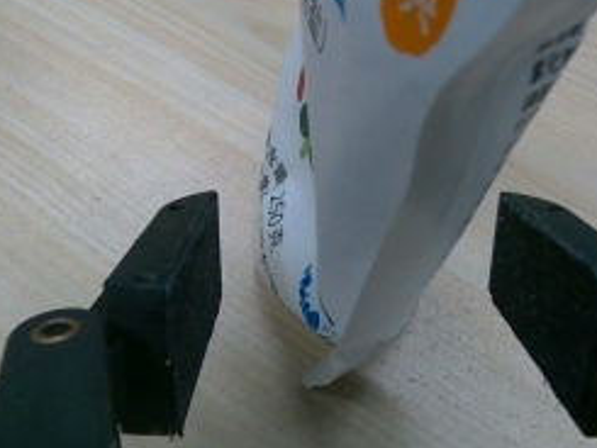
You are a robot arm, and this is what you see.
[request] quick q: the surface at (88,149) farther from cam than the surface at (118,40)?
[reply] nope
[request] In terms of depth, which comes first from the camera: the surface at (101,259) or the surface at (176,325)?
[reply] the surface at (176,325)
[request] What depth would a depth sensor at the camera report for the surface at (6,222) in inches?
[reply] 5.7 inches
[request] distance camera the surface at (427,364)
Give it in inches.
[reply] 5.4 inches
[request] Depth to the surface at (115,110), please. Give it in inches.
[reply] 6.7 inches
